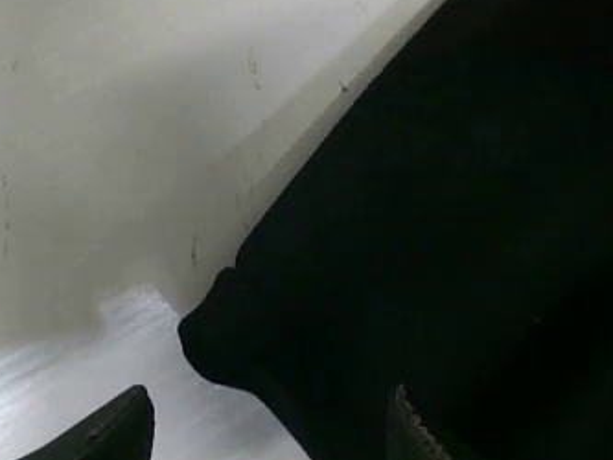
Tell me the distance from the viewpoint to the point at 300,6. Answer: 15.6 centimeters
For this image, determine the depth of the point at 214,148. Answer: 15.7 centimeters
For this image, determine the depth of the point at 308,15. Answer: 15.7 centimeters
